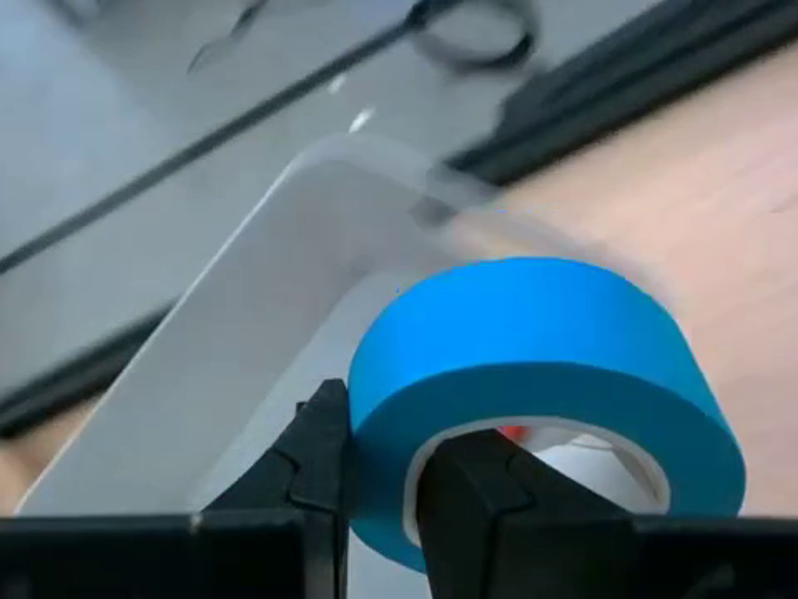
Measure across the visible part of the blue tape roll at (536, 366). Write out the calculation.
Physical size ≈ 5.3 cm
Opposite edges: (351, 434), (699, 371)
Size in the image = √((699 - 351)² + (434 - 371)²) = 354 px
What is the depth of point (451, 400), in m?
0.07
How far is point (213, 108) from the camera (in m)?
1.70
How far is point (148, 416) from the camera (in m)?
0.21
